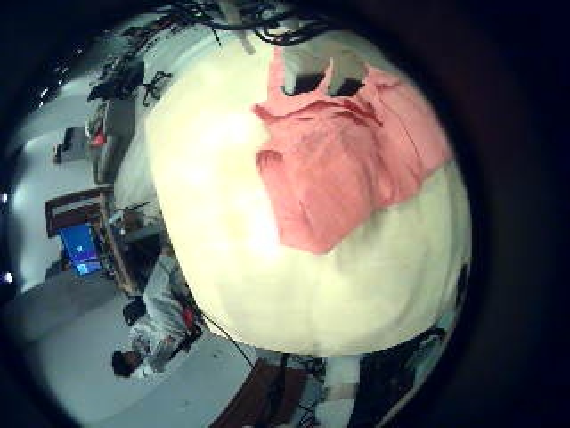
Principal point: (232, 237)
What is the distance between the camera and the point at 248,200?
20.4 cm

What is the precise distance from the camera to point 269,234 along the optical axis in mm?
203

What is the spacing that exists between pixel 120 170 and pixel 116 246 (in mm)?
2994

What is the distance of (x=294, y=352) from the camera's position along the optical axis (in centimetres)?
24.4

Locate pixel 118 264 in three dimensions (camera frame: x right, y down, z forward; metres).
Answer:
(-0.813, 0.196, 0.751)

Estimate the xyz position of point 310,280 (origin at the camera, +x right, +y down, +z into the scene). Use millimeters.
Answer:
(123, 69, 187)

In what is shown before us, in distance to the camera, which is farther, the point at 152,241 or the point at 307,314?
the point at 152,241

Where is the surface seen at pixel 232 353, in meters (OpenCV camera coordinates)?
(-0.005, 1.494, 1.355)

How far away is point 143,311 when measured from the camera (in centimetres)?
138.5

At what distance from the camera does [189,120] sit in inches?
8.36

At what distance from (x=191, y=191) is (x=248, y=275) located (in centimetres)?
20.5

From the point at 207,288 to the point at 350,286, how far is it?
306mm

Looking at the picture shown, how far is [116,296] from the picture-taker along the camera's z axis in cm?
155.2

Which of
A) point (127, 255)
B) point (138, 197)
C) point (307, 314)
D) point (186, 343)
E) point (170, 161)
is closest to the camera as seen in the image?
point (307, 314)

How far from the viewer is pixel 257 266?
23.1 centimetres

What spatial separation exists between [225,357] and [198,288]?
170.0cm

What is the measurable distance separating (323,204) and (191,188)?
24.1cm

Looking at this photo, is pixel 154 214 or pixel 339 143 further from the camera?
pixel 154 214

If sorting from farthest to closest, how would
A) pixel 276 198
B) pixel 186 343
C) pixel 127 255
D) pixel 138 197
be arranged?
pixel 138 197 > pixel 127 255 > pixel 186 343 > pixel 276 198

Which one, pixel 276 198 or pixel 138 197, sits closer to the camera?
pixel 276 198

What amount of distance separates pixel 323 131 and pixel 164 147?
342 millimetres

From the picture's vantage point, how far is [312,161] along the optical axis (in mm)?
91

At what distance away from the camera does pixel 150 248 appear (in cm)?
167.5
